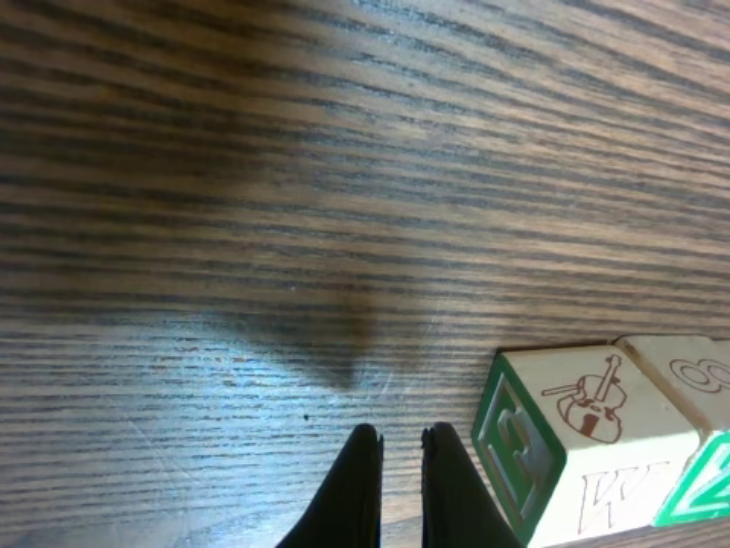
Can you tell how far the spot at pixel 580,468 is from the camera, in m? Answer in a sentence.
From the viewpoint of this photo, the spot at pixel 580,468 is 0.086 metres away.
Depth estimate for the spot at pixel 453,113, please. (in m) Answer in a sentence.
In this image, the depth of the spot at pixel 453,113 is roughly 0.079 metres.
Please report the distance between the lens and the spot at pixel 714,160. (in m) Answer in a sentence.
From the lens, the spot at pixel 714,160 is about 0.094 metres away.
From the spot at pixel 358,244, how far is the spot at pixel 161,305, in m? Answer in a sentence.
The segment joining the spot at pixel 358,244 and the spot at pixel 161,305 has a length of 0.035 metres.
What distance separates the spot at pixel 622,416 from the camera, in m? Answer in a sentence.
Along the camera's viewing axis, the spot at pixel 622,416 is 0.093 metres out.
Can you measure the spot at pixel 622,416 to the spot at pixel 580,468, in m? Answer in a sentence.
The spot at pixel 622,416 and the spot at pixel 580,468 are 0.015 metres apart.
